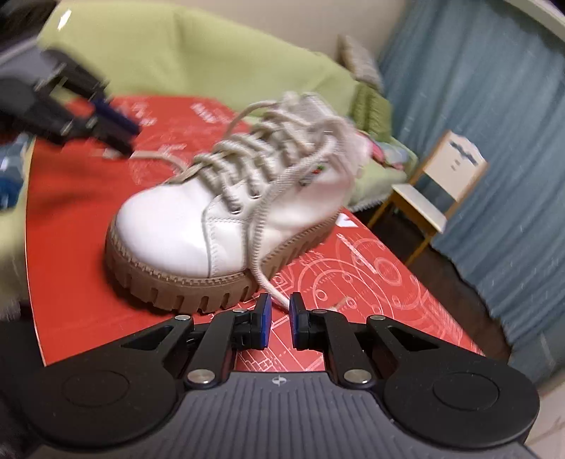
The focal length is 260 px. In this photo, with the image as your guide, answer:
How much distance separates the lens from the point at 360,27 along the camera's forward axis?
1.54 meters

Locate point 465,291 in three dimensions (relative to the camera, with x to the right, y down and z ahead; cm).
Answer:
(159.9, 44.1, 182.9)

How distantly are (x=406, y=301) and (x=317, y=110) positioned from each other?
9.44 inches

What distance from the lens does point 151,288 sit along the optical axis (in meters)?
0.16

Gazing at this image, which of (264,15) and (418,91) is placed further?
(418,91)

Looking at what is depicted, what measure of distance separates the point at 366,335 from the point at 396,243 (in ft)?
6.39

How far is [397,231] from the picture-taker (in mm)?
1988

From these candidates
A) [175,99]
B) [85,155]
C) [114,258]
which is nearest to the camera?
[114,258]

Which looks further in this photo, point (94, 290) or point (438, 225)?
point (438, 225)

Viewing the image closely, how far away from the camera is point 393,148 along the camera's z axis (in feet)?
5.81

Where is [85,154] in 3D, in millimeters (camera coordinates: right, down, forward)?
(-247, -109, 255)

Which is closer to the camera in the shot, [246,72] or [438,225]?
[246,72]

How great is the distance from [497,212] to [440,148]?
0.78 metres

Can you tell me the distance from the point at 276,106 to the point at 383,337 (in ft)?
0.63

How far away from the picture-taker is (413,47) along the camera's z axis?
162.9 cm

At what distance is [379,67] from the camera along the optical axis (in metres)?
1.93

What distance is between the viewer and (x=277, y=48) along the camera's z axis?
107.9 cm

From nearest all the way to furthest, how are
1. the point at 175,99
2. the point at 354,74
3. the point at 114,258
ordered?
the point at 114,258 → the point at 175,99 → the point at 354,74

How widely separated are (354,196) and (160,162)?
4.129ft

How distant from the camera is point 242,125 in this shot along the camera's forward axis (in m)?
0.48

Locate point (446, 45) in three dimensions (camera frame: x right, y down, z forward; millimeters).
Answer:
(1431, -1668, 1440)

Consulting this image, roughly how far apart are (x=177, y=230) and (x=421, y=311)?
28.9 cm

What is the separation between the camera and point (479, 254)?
1.79 metres
